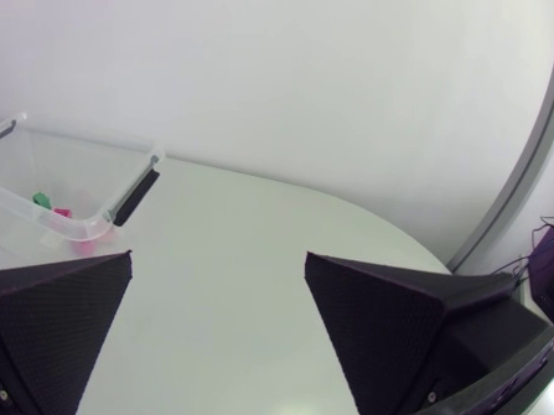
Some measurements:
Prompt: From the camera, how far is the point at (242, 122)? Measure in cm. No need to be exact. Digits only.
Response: 60

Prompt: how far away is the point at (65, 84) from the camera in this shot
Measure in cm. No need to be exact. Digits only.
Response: 49

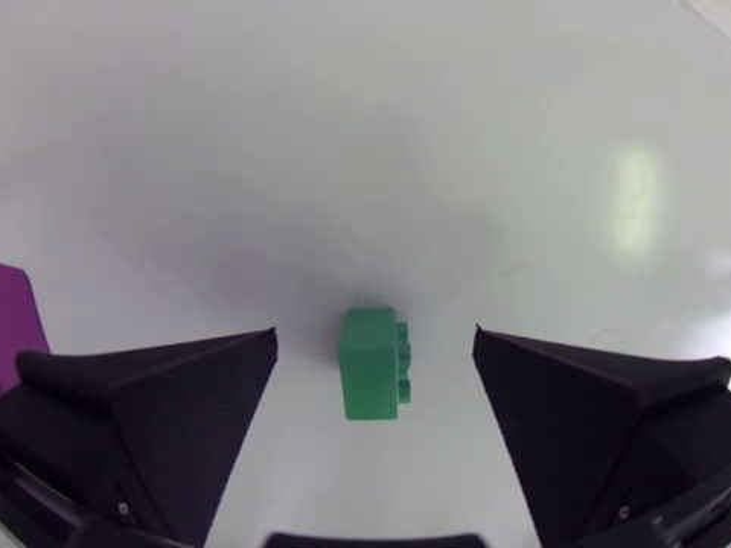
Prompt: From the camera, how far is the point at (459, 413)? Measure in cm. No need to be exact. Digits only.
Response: 15

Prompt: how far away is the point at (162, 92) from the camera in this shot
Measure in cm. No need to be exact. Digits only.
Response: 11

